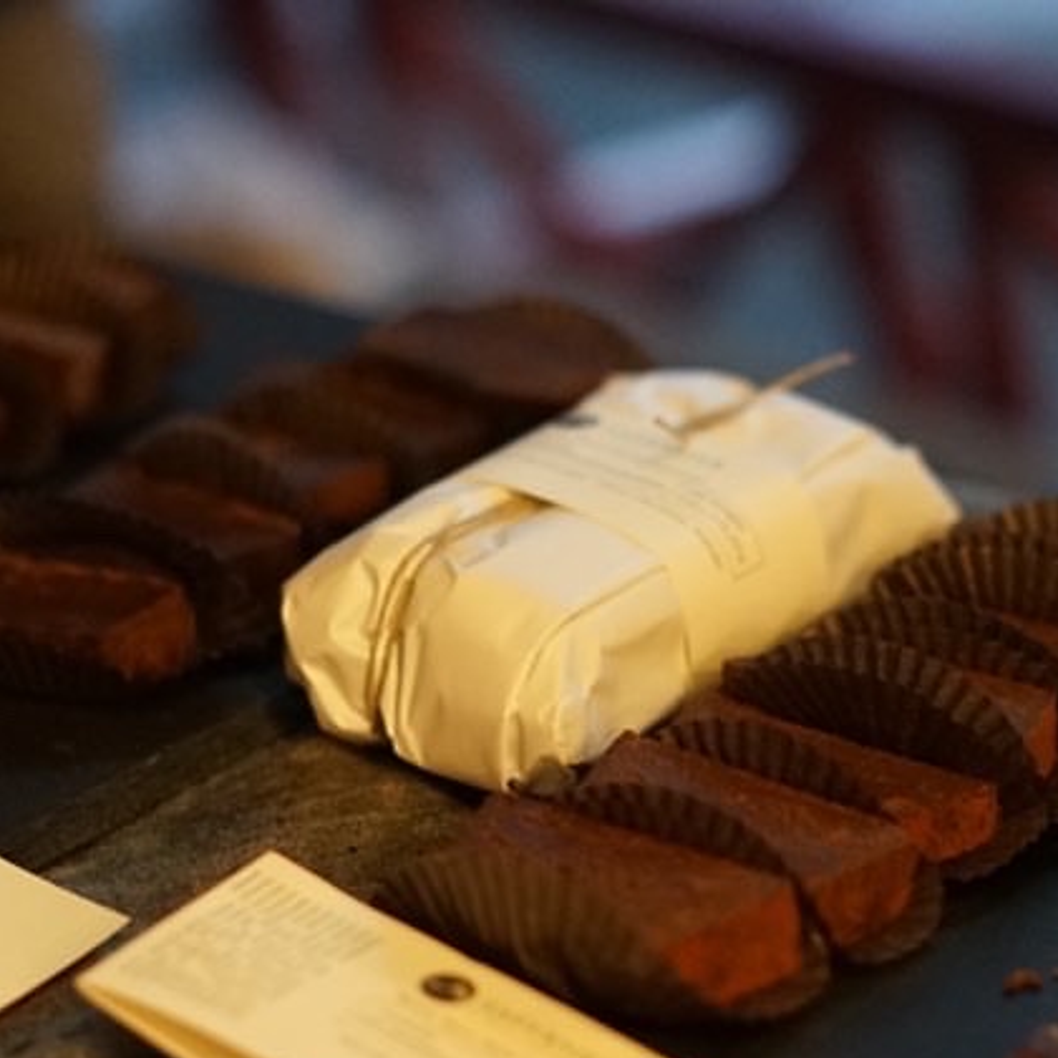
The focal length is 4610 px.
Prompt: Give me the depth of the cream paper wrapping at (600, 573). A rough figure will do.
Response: Around 620mm.

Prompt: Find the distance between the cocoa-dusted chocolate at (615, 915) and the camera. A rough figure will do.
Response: Around 554mm.

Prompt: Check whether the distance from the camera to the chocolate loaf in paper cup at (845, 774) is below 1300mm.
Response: Yes.

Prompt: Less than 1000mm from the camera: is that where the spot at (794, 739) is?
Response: Yes.

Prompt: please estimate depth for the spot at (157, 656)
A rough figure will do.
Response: Around 647mm.

